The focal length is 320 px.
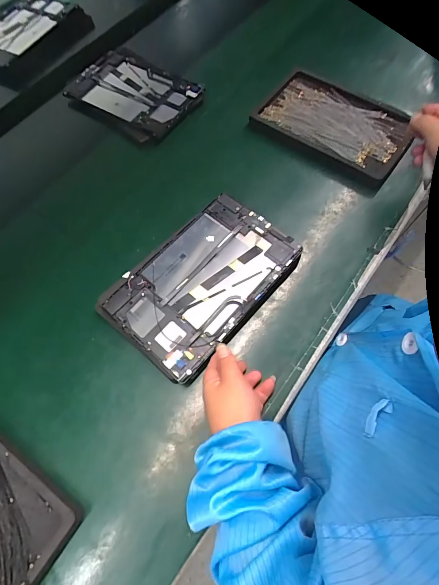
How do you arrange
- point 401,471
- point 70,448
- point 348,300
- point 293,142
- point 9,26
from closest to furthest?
point 401,471 < point 70,448 < point 348,300 < point 293,142 < point 9,26

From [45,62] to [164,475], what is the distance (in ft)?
2.981

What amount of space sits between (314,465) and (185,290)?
0.250 m

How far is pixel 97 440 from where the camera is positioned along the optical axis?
0.383 m

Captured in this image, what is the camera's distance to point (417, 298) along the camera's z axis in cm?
115.4

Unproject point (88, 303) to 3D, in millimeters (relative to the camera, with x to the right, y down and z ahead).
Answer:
(-187, 16, 460)

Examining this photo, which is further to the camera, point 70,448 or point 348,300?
point 348,300

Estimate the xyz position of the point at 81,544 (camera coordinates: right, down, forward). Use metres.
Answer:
(-0.144, 0.263, 0.337)

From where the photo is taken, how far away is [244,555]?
257 millimetres

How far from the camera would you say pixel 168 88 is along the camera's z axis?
640 mm

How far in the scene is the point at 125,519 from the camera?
0.345 meters

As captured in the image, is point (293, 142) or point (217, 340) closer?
point (217, 340)

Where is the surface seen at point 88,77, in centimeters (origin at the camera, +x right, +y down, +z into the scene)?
(-27.4, -45.0, 67.4)

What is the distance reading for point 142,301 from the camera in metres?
0.426

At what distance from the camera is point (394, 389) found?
240 mm

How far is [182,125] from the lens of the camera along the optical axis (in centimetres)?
59.4

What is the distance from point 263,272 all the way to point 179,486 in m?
0.272

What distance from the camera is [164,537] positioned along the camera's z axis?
335 millimetres

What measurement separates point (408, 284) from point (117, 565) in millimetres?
1182

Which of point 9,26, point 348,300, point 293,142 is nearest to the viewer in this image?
point 348,300

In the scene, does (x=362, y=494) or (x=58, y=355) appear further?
(x=58, y=355)

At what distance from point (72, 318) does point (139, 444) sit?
0.655ft

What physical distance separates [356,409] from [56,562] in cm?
33.7
